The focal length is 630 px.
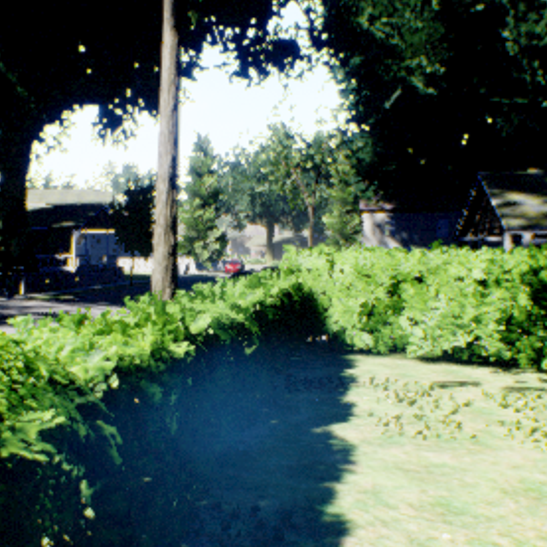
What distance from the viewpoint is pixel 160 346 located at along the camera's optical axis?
511 centimetres

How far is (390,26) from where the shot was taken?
42.8m

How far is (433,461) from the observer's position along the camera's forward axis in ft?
28.9

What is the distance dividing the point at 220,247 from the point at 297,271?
188 feet

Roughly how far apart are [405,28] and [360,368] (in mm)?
32208

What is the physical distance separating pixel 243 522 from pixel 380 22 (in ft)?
135

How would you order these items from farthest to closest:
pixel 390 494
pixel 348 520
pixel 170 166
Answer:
1. pixel 170 166
2. pixel 390 494
3. pixel 348 520

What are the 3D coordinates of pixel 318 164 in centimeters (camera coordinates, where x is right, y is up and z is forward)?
(419, 1037, 6422)

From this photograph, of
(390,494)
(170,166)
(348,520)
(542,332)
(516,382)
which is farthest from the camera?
(170,166)

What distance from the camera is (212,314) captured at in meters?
7.38

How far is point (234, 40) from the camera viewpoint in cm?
4310

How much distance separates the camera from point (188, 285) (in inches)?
1947

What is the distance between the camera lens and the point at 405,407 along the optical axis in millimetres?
11761

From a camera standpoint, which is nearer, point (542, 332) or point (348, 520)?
point (348, 520)

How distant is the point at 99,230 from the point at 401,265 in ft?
159

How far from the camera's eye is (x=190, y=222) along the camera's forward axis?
75.7 m

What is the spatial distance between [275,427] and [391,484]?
2.78 metres

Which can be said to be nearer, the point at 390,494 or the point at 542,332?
the point at 390,494

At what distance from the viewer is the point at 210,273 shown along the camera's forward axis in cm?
7162

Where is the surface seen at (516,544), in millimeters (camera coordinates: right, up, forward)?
(2421, -2738, 6327)

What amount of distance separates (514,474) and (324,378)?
6.35 meters

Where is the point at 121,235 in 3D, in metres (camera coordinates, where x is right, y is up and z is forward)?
(-10.90, 2.52, 44.49)
